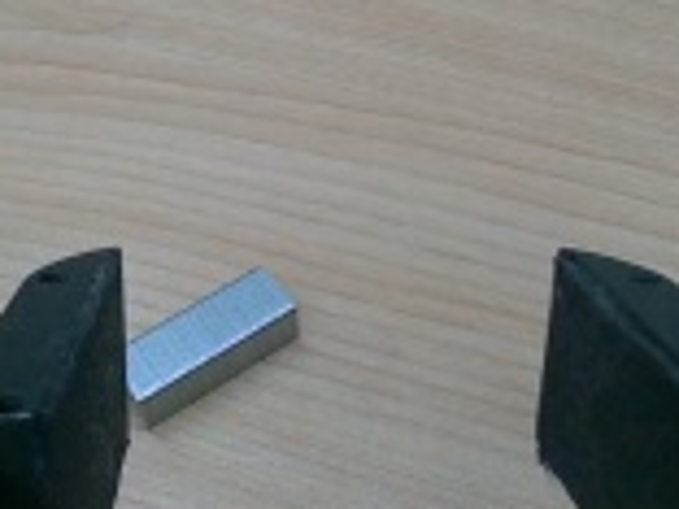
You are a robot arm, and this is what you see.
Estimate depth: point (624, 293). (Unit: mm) It's roughly 93 millimetres from the lens.
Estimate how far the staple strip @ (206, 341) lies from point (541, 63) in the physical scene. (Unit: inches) Looks like 4.5 inches.
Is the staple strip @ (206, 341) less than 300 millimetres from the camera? yep
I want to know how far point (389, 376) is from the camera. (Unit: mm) Roughly 179 millimetres.
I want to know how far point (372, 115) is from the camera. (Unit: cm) Somewhere near 22.4 centimetres.
